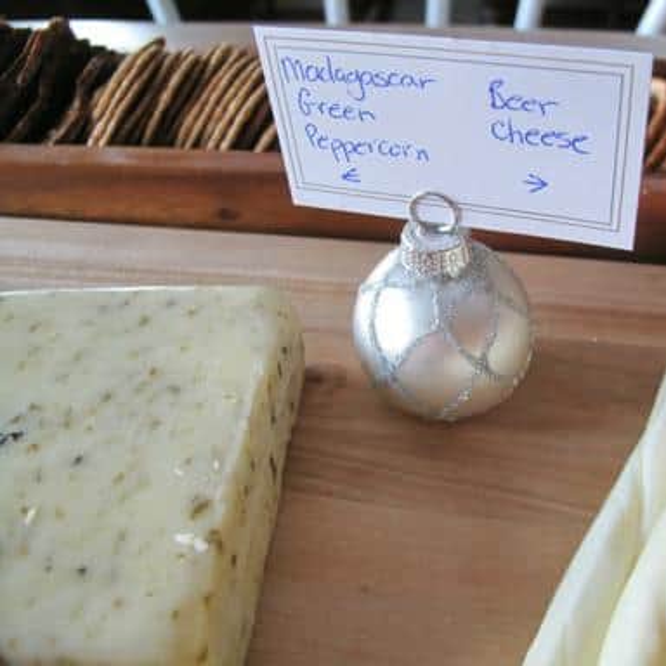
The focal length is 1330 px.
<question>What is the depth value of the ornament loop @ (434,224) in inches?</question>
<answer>~11.2 inches</answer>
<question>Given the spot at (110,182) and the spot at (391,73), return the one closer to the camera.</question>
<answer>the spot at (391,73)</answer>
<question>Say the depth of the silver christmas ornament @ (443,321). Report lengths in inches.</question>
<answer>~11.1 inches</answer>
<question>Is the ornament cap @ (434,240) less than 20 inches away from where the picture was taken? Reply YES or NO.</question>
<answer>YES</answer>
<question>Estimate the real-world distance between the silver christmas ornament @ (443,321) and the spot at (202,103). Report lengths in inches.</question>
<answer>~5.2 inches</answer>
